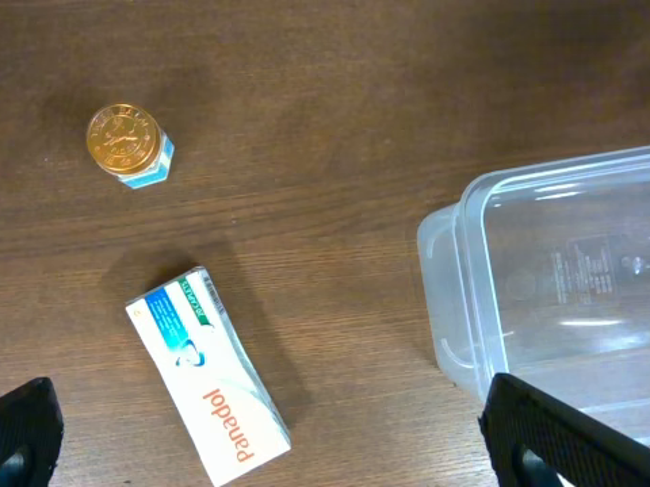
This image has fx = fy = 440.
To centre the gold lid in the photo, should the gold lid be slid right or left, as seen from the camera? Right
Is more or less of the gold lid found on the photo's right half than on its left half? Less
